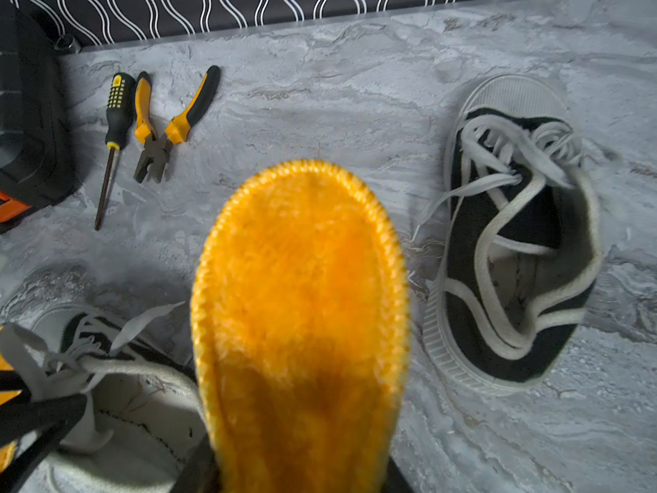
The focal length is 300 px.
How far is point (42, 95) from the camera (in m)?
0.35
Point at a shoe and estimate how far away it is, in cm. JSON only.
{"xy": [483, 307], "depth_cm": 17.3}
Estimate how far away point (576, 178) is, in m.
0.17
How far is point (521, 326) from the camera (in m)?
0.17
